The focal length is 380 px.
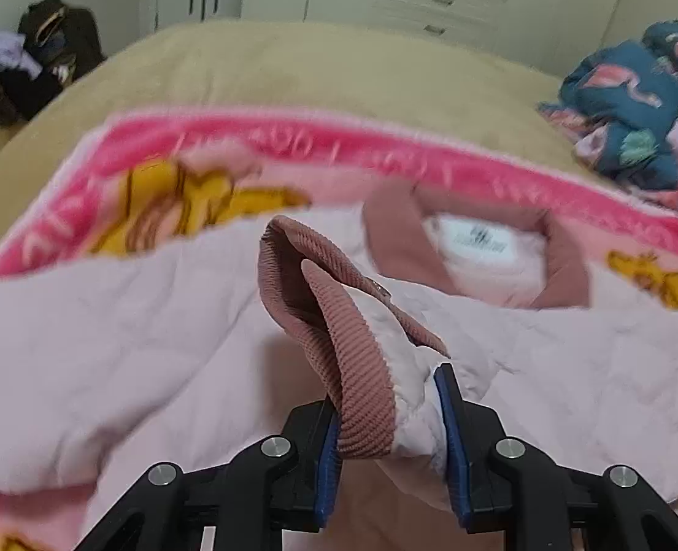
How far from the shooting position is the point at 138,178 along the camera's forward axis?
347 mm

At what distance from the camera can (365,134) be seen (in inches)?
19.66

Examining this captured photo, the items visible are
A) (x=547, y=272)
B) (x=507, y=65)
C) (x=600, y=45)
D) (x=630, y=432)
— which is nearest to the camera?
(x=630, y=432)

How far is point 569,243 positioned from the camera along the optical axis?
0.348 metres

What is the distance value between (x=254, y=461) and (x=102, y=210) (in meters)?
0.353

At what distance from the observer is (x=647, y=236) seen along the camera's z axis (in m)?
0.478

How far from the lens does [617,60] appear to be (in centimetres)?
68.2

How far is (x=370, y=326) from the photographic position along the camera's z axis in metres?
0.113

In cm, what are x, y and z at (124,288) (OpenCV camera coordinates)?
(-16.0, 0.8, 24.8)

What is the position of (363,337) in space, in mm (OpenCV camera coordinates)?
(7, 18, 108)

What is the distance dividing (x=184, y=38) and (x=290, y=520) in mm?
1234

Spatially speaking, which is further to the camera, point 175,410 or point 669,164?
point 669,164

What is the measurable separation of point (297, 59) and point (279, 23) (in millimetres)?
515

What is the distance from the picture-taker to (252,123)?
0.473 metres

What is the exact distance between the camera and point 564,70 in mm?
2054

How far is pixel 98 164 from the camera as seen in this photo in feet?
1.276

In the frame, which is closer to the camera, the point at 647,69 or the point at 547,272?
the point at 547,272

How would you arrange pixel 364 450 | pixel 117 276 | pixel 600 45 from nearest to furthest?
pixel 364 450 → pixel 117 276 → pixel 600 45

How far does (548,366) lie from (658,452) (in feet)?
0.368

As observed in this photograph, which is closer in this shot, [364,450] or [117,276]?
[364,450]

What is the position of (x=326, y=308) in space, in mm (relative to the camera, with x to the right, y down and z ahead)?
(-4, 10, 115)

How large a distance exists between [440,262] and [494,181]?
0.248 metres

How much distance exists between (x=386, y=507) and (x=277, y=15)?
2.475 meters
